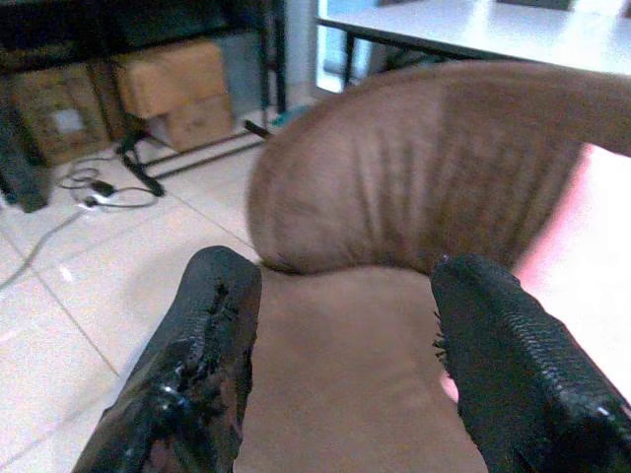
[request] which one closer to camera, the point at 562,305 or the point at 339,278?
[reply] point at 562,305
[request] How far from the point at 339,212 is the point at 298,241 (cm)? Digits only.
[reply] 9.0
[request] nearer the camera? the point at 567,168 or the point at 339,212
[reply] point at 567,168
[request] closer to camera: the point at 382,269 or the point at 293,345?
[reply] point at 293,345
[request] Depth of the point at 298,241 from the viewer (cm)? Digits only.
[reply] 70.6
[request] how far apart the point at 562,305 and the point at 339,278
In cm, please. Digits only.
[reply] 37.8
